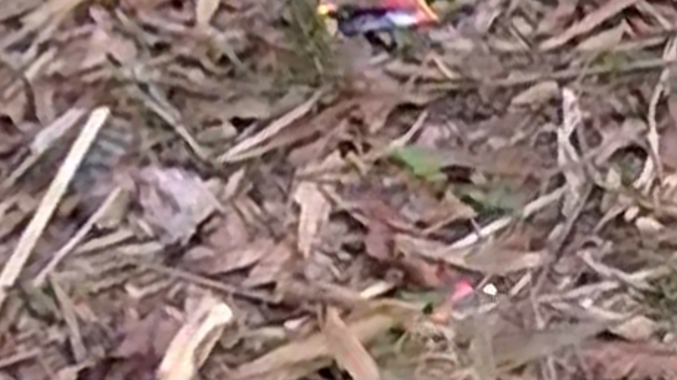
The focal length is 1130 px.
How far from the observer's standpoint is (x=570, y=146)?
3.334ft

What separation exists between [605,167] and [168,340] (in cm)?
40.9

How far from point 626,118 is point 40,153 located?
549 mm

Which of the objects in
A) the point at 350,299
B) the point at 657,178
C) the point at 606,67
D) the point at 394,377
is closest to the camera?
the point at 394,377

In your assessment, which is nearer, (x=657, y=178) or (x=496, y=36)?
(x=657, y=178)

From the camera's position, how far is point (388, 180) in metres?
1.005

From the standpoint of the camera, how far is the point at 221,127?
1.074m

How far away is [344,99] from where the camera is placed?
3.577 ft

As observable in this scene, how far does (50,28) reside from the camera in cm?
124.3

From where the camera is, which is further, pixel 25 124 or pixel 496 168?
pixel 25 124

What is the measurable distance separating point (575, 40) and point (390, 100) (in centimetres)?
21.0

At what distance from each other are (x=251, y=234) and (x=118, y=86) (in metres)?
0.280

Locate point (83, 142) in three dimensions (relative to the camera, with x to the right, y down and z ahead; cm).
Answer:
(-23.6, -4.5, 107.1)

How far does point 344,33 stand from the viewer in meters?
1.177

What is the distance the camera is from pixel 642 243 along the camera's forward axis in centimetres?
90.9

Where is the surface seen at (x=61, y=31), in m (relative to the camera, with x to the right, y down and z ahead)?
(-0.298, -0.171, 1.244)

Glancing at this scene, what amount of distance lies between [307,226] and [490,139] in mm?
202

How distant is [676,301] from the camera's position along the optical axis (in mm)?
851

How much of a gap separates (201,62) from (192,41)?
0.114 feet

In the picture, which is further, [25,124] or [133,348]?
[25,124]

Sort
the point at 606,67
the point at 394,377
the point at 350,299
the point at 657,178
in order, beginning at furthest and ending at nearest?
the point at 606,67 > the point at 657,178 > the point at 350,299 > the point at 394,377

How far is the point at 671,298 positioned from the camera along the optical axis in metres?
0.856

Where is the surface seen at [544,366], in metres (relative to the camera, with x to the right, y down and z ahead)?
(0.145, 0.124, 0.786)
